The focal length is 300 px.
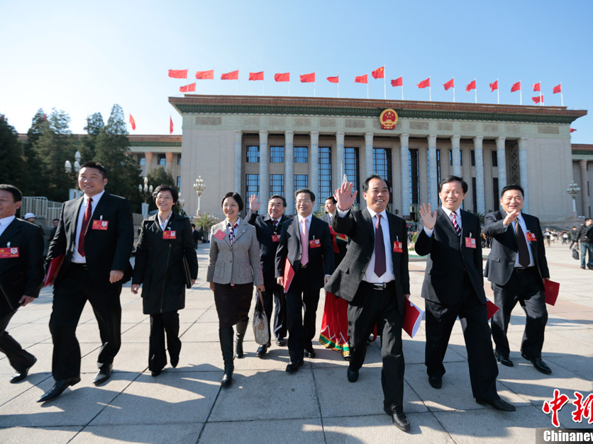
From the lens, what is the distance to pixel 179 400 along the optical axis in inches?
116

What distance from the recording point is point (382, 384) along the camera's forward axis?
260 cm

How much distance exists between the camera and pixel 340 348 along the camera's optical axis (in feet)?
13.6

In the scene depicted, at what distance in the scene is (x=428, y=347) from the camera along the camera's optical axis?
3212 mm

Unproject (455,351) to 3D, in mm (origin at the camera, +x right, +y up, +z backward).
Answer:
(2220, -1801, -4064)

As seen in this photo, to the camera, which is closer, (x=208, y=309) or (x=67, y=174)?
(x=208, y=309)

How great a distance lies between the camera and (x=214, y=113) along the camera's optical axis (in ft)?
125

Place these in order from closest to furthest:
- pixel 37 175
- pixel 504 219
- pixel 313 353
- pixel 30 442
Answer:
pixel 30 442 < pixel 504 219 < pixel 313 353 < pixel 37 175

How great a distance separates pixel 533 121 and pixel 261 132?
36195 millimetres

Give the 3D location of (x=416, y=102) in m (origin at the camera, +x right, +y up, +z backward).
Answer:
(15.57, 15.46, -37.86)

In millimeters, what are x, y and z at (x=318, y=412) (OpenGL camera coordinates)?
(206, -1701, -2657)

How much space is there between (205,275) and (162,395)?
888 centimetres

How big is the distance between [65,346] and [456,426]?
151 inches

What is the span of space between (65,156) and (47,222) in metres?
20.9

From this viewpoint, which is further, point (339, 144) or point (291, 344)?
point (339, 144)

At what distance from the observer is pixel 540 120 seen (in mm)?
38591

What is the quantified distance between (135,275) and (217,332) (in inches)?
77.7

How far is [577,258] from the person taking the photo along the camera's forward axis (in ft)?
40.0

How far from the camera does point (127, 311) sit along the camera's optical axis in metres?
6.51

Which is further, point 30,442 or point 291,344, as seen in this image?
point 291,344

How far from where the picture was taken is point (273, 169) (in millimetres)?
40766

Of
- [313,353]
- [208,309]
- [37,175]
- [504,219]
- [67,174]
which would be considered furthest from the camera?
[67,174]

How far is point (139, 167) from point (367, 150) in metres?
28.5
